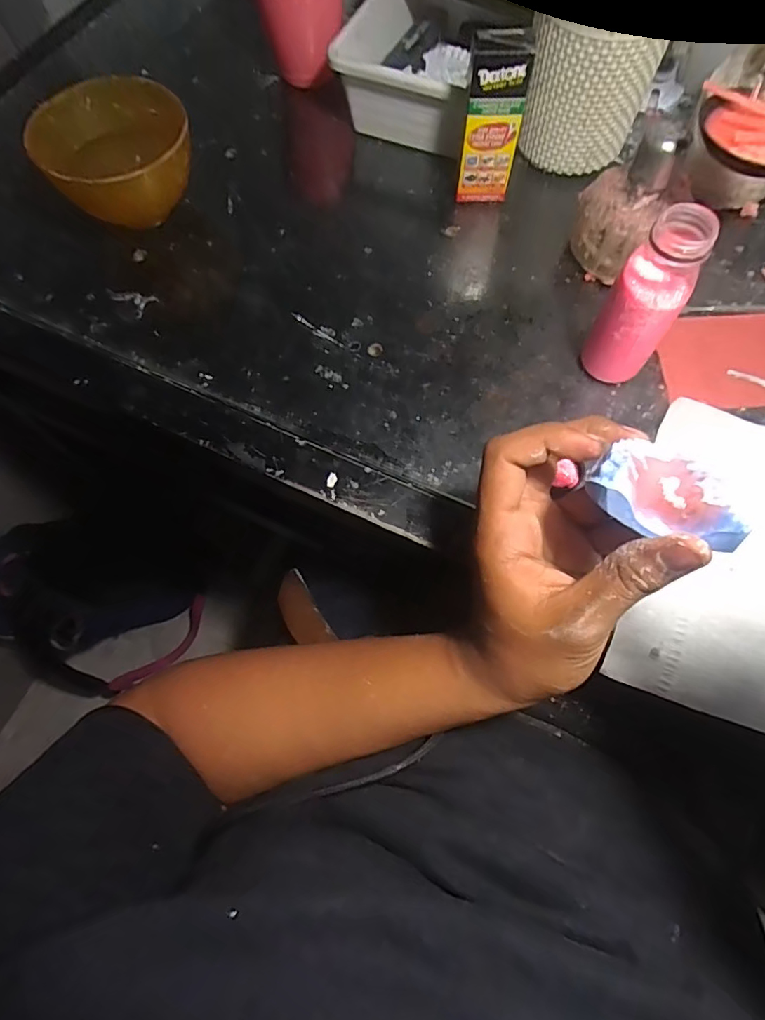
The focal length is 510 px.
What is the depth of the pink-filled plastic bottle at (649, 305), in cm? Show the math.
Edges: (698, 203), (603, 382)
True size: about 12.0 cm
Size in the image = sqrt((698 - 603)^2 + (382 - 203)^2) = 203 px
Distance = focal length * true size / size in the image = 510 * 12.0 / 203 = 30.1 cm
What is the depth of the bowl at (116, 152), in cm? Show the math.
Edges: (23, 146), (191, 146)
True size: about 12.8 cm
Size in the image = 191 - 23 = 168 px
Distance = focal length * true size / size in the image = 510 * 12.8 / 168 = 38.9 cm
